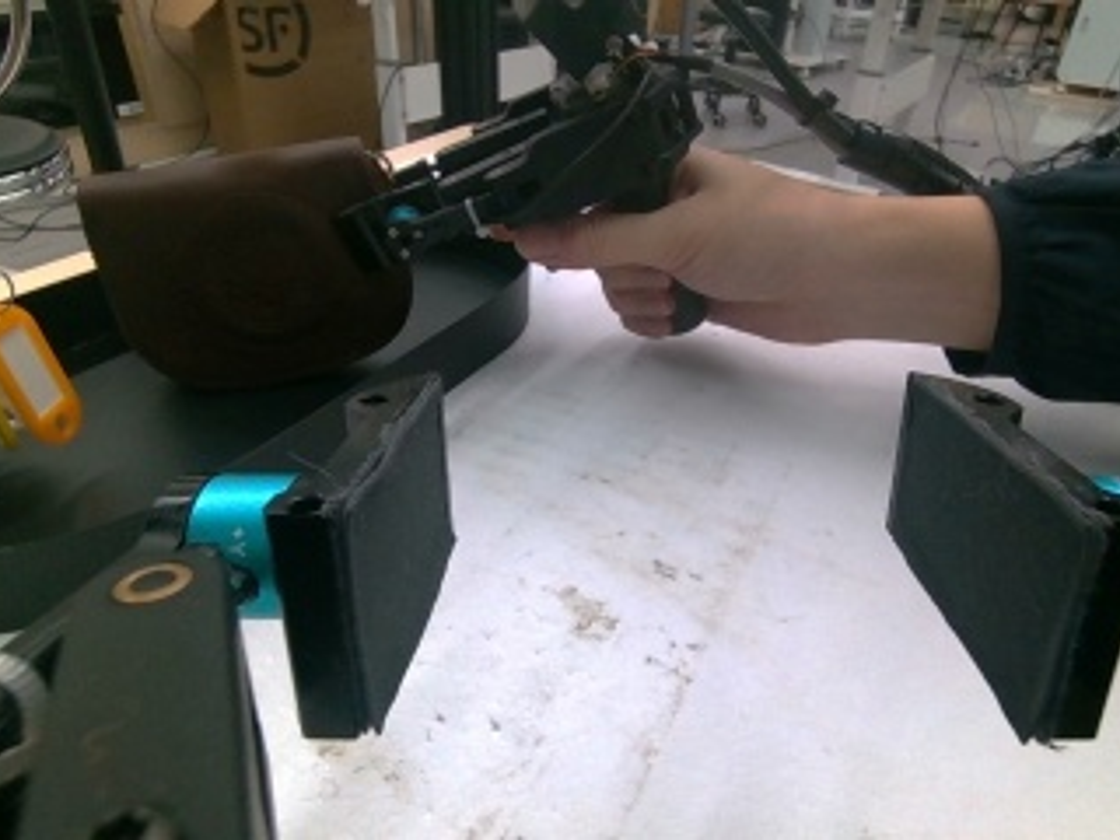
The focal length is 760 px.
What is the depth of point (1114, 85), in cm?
365.0
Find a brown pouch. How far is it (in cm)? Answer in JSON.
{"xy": [246, 306], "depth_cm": 28.2}
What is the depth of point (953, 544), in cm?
9.2
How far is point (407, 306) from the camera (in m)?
0.307
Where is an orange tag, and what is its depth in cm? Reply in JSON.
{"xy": [19, 358], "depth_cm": 22.3}
